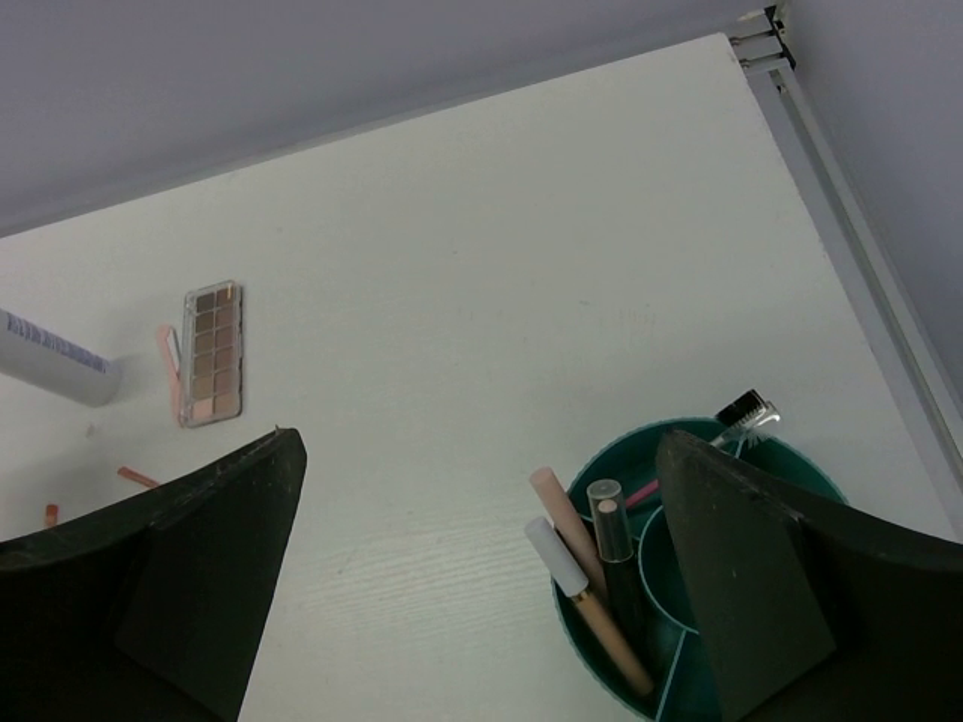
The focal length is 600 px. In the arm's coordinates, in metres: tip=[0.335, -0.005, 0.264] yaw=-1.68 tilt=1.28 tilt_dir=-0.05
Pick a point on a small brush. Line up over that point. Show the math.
Small brush: at (750, 412)
Spot straight below the gripper: (550, 529)
Offset right in the image ≈ 0.102 m
Offset up in the image ≈ 0.053 m
Image right, in the arm's axes = (cos(yaw), sin(yaw)) = (cos(-1.68), sin(-1.68)) = (-0.109, -0.994)
Image up, in the arm's axes = (-sin(yaw), cos(yaw)) = (0.994, -0.109)
Move = offset right × image right + offset up × image up = 0.102 × (-0.109, -0.994) + 0.053 × (0.994, -0.109) = (0.042, -0.107) m
Target = tip + move = (0.335, -0.005) + (0.042, -0.107) = (0.377, -0.112) m
Distance to move = √(0.042² + (-0.107)²) = 0.115 m
Lined up to begin with (within 0.02 m)? 0.115 ≥ 0.02, so no
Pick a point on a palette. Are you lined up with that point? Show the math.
Palette: at (212, 354)
Spot straight below the gripper: (550, 529)
Offset right in the image ≈ -0.295 m
Offset up in the image ≈ 0.172 m
Image right, in the arm's axes = (cos(yaw), sin(yaw)) = (cos(-1.68), sin(-1.68)) = (-0.109, -0.994)
Image up, in the arm's axes = (-sin(yaw), cos(yaw)) = (0.994, -0.109)
Move = offset right × image right + offset up × image up = -0.295 × (-0.109, -0.994) + 0.172 × (0.994, -0.109) = (0.203, 0.274) m
Target = tip + move = (0.335, -0.005) + (0.203, 0.274) = (0.538, 0.269) m
Distance to move = √(0.203² + 0.274²) = 0.341 m
Lined up (within 0.02 m)? 0.341 ≥ 0.02, so no
